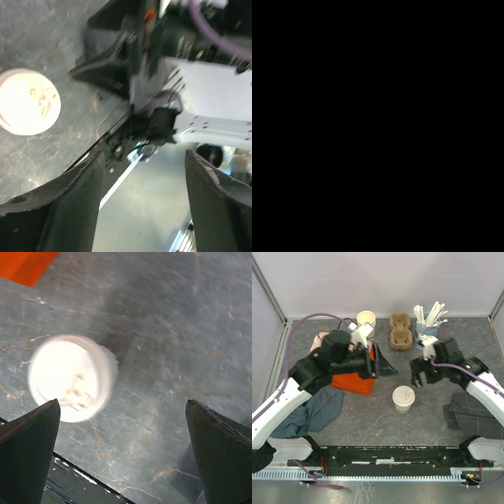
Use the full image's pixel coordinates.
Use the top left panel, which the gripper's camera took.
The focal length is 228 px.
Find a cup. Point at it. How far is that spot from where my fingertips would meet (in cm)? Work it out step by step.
Where the fingertips would meet: pixel (144, 155), depth ≈ 14.9 cm
Cup: pixel (21, 101), depth ≈ 29.8 cm
Forward = object depth − fingertip depth = 29.8 − 14.9 = 14.9 cm
Right of the fingertips ≈ -16.3 cm
Down from the fingertips ≈ -5.2 cm
Distance = √(forward² + right² + down²) = √(14.9² + (-16.3)² + (-5.2)²) = 22.7 cm
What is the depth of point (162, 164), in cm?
72.3
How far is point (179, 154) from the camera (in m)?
0.801
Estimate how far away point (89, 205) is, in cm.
10.9
